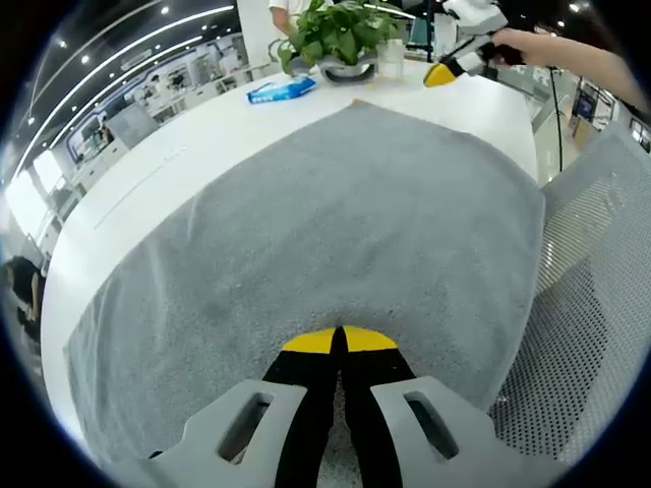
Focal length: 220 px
- Find the real distance, not the image one, between pixel <186, 286> and pixel <220, 363>. Report lengths in metres.
- 0.074 meters
- Find the real distance, not the image one, between pixel <357, 107> and pixel <440, 271>. Report lengths in metres.
- 0.348 meters
- Find the real distance, not the image one, between pixel <178, 370> and pixel <267, 355>. Report lengths in metres.
- 0.076 meters
- Pixel <357, 107> vs pixel <267, 355>, which is nearer the lens?
- pixel <267, 355>
- What depth does the camera see pixel <220, 363> at? Report lengths in metres.
- 0.109 meters
- is the camera less than 0.2 meters away from pixel <178, 370>
Yes or no?
- yes
- More than 0.3 meters between the camera and pixel <440, 271>? Yes or no?
- no
